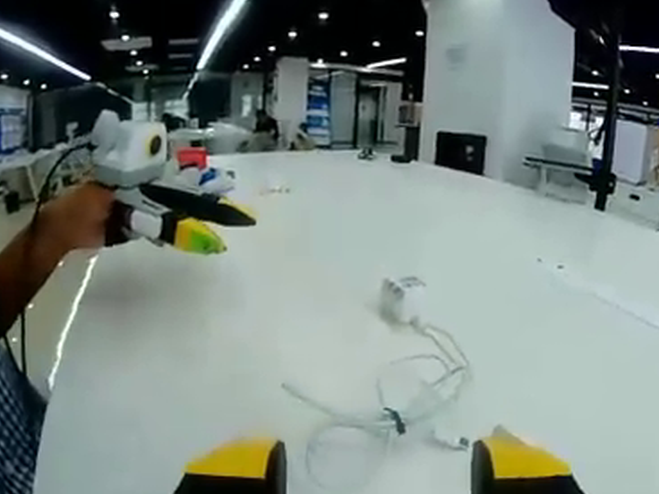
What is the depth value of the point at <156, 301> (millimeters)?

373 millimeters.

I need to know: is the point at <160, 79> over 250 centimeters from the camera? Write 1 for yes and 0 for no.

1

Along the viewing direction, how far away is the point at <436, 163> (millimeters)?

3083 millimeters.

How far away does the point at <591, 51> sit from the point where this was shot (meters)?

3.690 meters.

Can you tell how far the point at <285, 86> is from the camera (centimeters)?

585.5 centimeters.

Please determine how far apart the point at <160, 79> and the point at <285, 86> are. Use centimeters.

217.7 centimeters.

